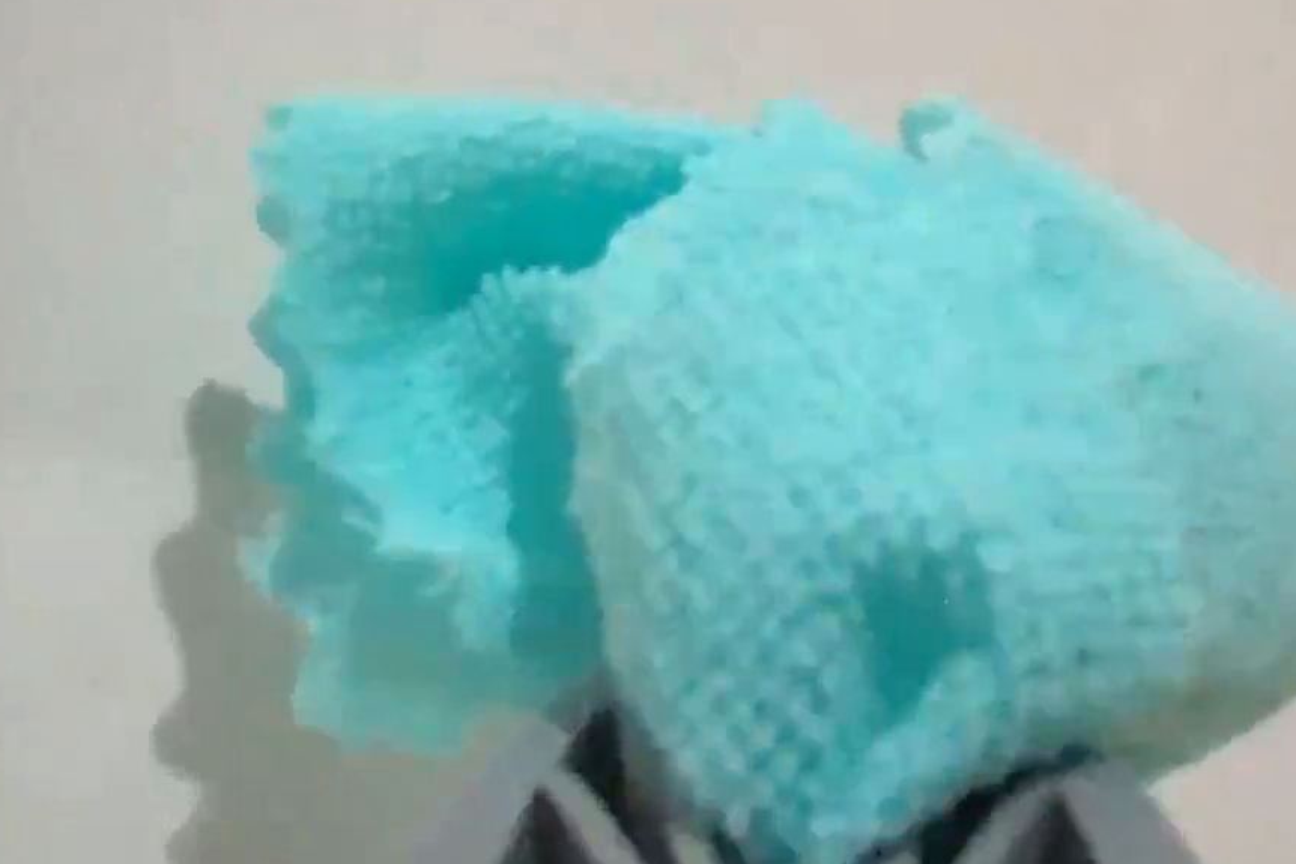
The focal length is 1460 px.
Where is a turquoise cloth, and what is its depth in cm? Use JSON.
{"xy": [800, 447], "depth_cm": 8.8}
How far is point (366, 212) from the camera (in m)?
0.111
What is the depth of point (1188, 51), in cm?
27.2
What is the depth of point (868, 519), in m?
0.085
